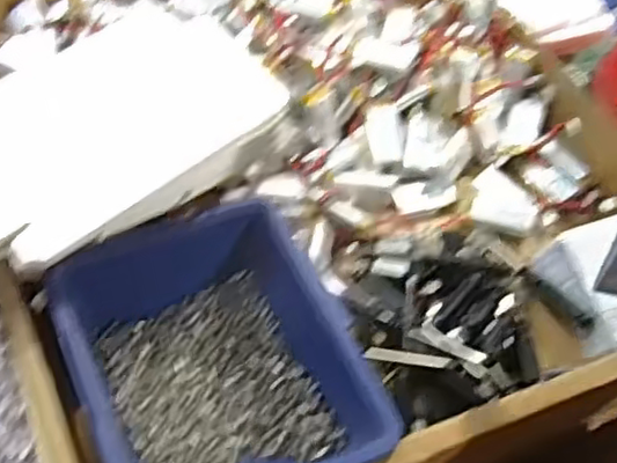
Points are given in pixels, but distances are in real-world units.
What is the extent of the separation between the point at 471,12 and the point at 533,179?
124 mm

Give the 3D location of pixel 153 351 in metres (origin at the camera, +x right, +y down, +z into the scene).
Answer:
(-0.081, 0.062, 0.380)

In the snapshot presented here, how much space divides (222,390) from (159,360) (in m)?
0.036

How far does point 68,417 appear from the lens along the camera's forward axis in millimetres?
313

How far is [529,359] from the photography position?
0.404 m

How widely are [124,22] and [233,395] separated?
0.225m

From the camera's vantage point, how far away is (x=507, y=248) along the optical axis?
46.2 cm

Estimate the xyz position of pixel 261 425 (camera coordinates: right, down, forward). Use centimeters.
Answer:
(-2.5, 9.3, 36.2)

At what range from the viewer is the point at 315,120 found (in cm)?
46.0

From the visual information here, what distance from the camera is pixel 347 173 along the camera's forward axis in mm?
456

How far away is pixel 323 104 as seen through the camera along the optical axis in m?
0.463

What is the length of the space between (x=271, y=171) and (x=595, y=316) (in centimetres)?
19.0

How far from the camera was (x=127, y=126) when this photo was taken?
366 millimetres

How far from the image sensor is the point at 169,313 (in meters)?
0.391

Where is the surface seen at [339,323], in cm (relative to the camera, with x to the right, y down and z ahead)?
(1.2, 4.2, 35.0)

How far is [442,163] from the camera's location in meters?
0.476
